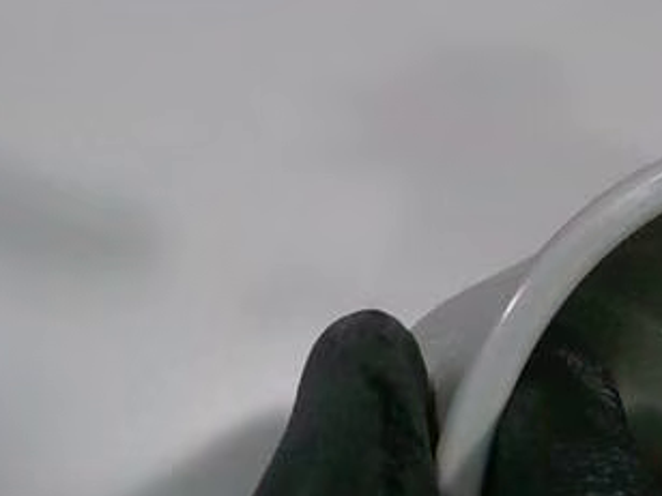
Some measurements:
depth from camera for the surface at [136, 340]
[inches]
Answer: Roughly 6.8in.
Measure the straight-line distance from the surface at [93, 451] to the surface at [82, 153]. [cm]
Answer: Roughly 6.4cm.
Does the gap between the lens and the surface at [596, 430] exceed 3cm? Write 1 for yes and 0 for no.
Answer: 1
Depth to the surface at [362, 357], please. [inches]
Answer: Roughly 2.9in.
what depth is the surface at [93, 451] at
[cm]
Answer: Roughly 15.9cm.
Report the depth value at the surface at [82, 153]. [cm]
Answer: Roughly 18.8cm.
